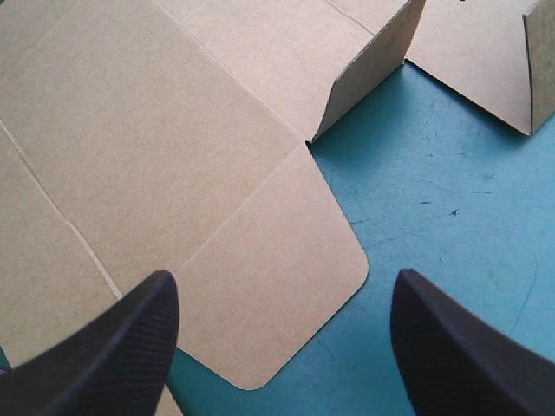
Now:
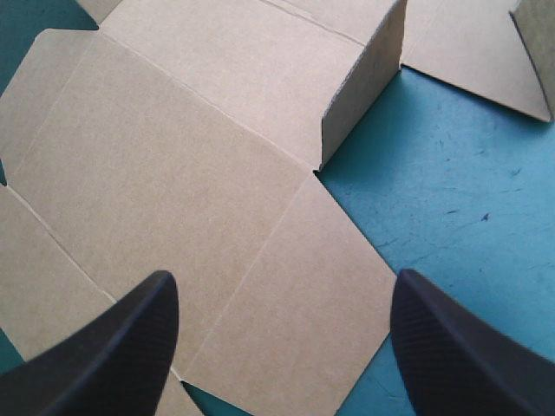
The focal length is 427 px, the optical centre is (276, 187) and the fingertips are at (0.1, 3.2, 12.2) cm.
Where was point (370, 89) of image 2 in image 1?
[375, 73]
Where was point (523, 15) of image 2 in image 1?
[534, 21]
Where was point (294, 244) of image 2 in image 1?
[273, 207]
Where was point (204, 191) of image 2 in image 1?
[193, 143]
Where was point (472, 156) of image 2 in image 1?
[453, 155]
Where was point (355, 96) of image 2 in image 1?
[363, 75]
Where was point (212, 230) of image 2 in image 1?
[194, 180]
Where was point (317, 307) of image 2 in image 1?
[284, 268]
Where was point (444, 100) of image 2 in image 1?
[438, 100]
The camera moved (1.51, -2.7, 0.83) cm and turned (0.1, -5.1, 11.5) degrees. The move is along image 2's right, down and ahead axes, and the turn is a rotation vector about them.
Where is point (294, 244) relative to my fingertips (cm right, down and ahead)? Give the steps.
In image 1: (273, 207)
Lens distortion: small
With the camera's turn undone = (273, 207) rotated by (-0.1, 5.1, -11.5) degrees = (315, 204)
Shift in y = 204 - 244 = -40 px
Pixels from centre = 204 - 187 = 17 px
Depth = (focal length * move down - pixels from centre * move ahead) / shift = (427 * (-2.7) - 17 * 0.83) / (-40) = (-1152.9 - 14.11) / (-40) = -1167.01 / (-40) = 29.2 cm
Right of the camera = (x - centre x) * depth / focal length = (294 - 276) * 29.2 / 427 = 1.2 cm
Down from the camera = (y - centre y) * depth / focal length = (244 - 187) * 29.2 / 427 = 3.9 cm
From the fingertips = (right, down, depth) - fingertips = (1.2, 3.9, 29.2) - (0.1, 3.2, 12.2) = (1.1, 0.7, 17.0) cm
Between the fingers? no
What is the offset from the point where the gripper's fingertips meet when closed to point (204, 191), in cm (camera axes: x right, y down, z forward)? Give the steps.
In image 1: (193, 143)
Lens distortion: small
With the camera's turn undone = (193, 143) rotated by (-0.1, 5.1, -11.5) degrees = (225, 158)
Shift in y = 158 - 191 = -33 px
Pixels from centre = 158 - 187 = -29 px
Depth = (focal length * move down - pixels from centre * move ahead) / shift = (427 * (-2.7) - (-29) * 0.83) / (-33) = (-1152.9 - (-24.07)) / (-33) = -1128.83 / (-33) = 34.2 cm
Right of the camera = (x - centre x) * depth / focal length = (204 - 276) * 34.2 / 427 = -5.8 cm
Down from the camera = (y - centre y) * depth / focal length = (191 - 187) * 34.2 / 427 = 0.3 cm
From the fingertips = (right, down, depth) - fingertips = (-5.8, 0.3, 34.2) - (0.1, 3.2, 12.2) = (-5.9, -2.9, 22.0) cm
Between the fingers? no
